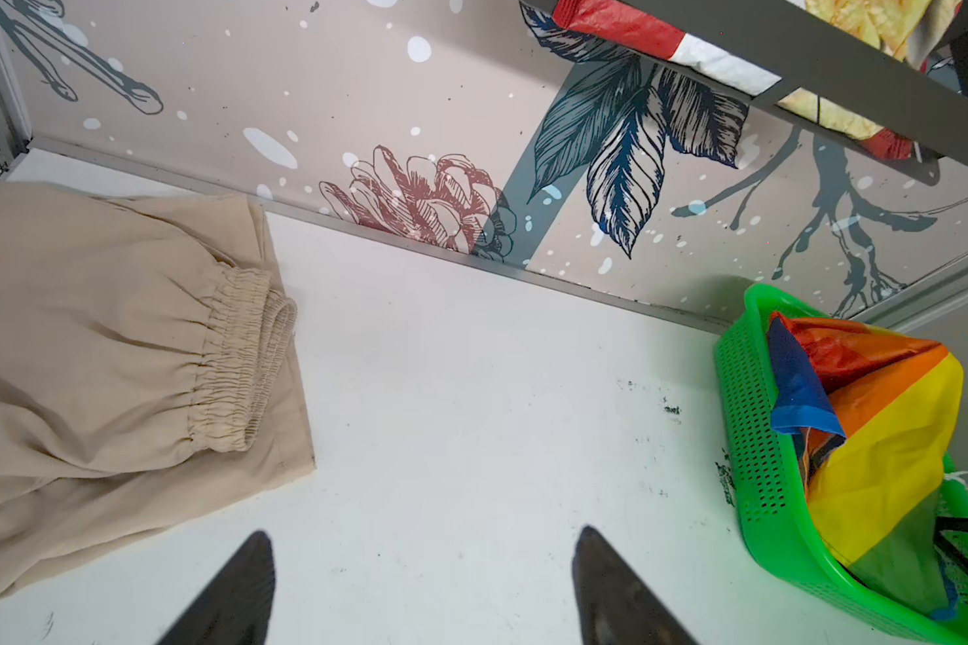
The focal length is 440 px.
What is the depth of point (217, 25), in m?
0.413
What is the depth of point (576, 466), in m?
0.470
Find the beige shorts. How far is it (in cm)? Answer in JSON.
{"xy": [68, 355], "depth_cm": 32.1}
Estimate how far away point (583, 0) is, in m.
0.256
